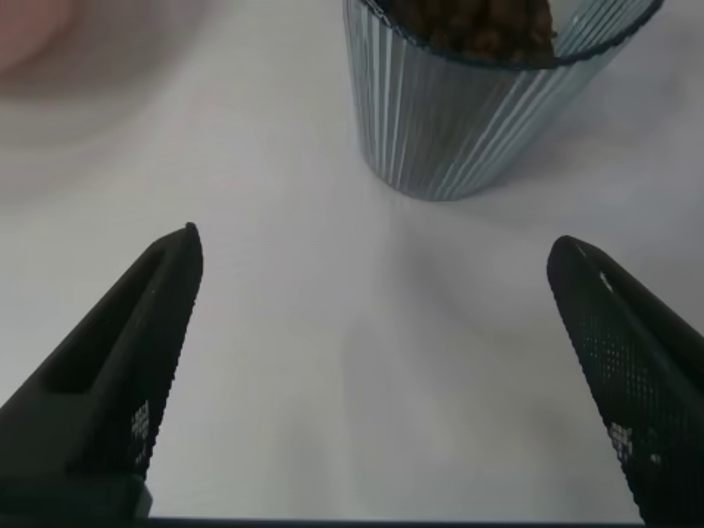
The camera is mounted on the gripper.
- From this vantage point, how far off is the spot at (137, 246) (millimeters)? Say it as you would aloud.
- two hundred ten millimetres
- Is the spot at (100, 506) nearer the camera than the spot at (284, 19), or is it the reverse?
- the spot at (100, 506)
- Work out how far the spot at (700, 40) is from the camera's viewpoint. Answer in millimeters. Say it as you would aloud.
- two hundred thirty-eight millimetres
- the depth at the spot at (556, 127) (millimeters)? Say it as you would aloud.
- two hundred twenty-seven millimetres
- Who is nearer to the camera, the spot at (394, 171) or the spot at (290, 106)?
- the spot at (394, 171)
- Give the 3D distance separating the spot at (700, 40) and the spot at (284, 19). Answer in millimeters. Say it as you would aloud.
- two hundred six millimetres
